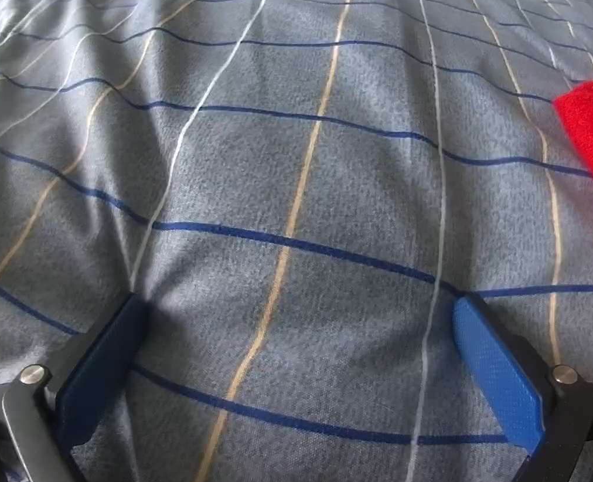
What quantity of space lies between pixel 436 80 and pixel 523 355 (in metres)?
0.12

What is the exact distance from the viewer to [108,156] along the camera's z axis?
0.12 m

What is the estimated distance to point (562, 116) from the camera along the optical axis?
0.13 meters

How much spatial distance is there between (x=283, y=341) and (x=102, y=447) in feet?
0.19

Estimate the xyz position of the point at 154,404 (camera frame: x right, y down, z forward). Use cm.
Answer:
(-3.5, 4.2, 7.9)

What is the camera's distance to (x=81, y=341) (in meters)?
0.07

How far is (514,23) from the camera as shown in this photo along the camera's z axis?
19.3 centimetres

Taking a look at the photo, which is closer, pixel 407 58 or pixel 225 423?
pixel 225 423

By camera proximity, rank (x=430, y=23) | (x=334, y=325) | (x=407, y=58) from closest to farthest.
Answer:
1. (x=334, y=325)
2. (x=407, y=58)
3. (x=430, y=23)

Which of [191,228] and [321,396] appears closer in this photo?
[321,396]

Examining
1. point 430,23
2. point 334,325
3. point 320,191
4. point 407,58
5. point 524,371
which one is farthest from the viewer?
point 430,23

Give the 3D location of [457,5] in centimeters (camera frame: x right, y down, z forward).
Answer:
(11.6, -16.4, 19.9)

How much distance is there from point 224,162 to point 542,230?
114 millimetres

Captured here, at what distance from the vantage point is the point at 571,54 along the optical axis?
0.18 meters

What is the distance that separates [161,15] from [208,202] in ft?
0.47

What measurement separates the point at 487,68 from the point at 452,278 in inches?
4.96

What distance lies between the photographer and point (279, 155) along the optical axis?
12.1cm

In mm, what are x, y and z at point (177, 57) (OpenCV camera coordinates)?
(-58, -87, 152)

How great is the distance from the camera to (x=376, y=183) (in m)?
0.11

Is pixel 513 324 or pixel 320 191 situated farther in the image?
pixel 320 191

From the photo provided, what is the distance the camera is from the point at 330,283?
0.10 m

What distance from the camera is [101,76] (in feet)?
0.47

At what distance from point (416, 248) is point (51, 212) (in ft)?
0.39
